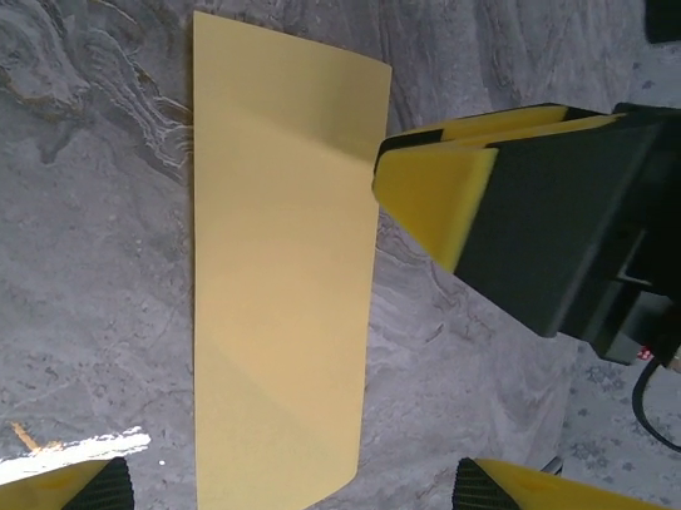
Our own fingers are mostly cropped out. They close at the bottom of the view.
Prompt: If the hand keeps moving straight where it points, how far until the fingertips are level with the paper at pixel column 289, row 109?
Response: 12.5 cm.

